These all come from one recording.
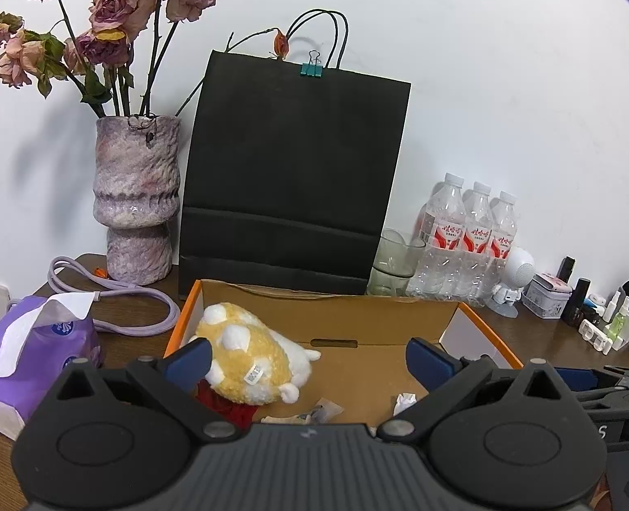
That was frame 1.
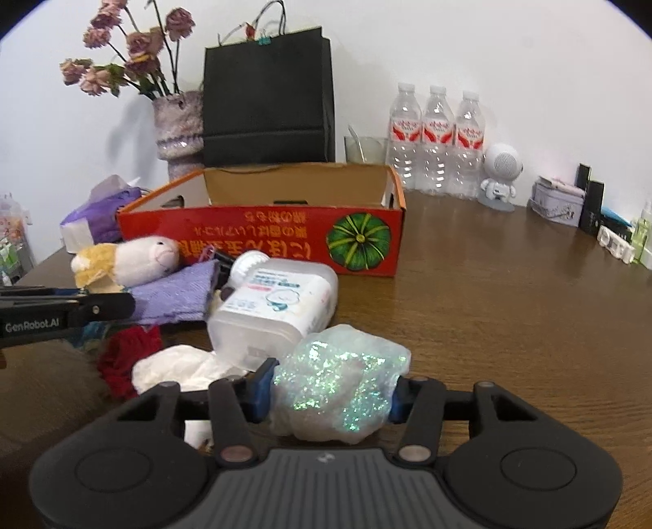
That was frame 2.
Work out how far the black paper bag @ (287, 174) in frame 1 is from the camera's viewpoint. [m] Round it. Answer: 0.35 metres
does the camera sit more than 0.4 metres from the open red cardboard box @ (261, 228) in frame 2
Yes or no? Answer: No
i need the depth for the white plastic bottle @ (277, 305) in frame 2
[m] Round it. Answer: 0.18 metres
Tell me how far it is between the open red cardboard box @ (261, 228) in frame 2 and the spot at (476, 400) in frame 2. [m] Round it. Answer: 0.24 metres
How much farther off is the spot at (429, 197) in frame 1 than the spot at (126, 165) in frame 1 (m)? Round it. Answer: 0.18 metres
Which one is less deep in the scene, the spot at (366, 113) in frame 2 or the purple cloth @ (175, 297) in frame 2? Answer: The purple cloth @ (175, 297) in frame 2
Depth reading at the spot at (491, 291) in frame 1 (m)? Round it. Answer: 0.54 metres
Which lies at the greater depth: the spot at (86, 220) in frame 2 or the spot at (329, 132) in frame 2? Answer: The spot at (329, 132) in frame 2
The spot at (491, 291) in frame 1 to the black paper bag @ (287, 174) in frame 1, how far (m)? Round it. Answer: 0.46 metres
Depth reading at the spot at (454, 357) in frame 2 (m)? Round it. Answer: 0.20 metres
